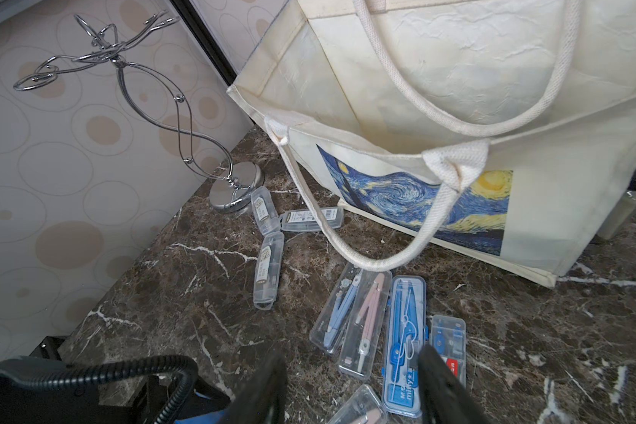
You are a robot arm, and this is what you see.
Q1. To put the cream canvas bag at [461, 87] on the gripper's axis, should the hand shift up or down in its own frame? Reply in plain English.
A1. Go up.

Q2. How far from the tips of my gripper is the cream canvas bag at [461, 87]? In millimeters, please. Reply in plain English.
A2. approx 314 mm

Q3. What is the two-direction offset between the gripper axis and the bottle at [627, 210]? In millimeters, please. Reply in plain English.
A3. It's 316 mm to the right and 38 mm down in the gripper's frame.

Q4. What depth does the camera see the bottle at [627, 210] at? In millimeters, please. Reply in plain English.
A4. The depth is 293 mm.

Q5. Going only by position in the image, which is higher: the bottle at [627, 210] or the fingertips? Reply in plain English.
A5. In the image, the bottle at [627, 210] appears higher than the fingertips.

